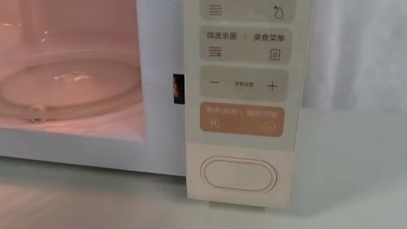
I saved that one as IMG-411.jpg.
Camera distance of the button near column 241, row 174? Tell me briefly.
I'd say 10.6 in.
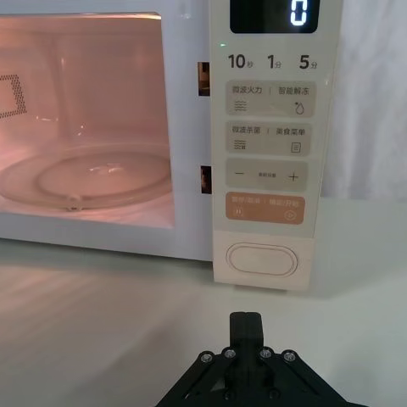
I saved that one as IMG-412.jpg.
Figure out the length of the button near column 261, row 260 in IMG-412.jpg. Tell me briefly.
Looks like 2.2 in.
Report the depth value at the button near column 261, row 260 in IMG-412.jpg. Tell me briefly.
10.6 in, roughly.
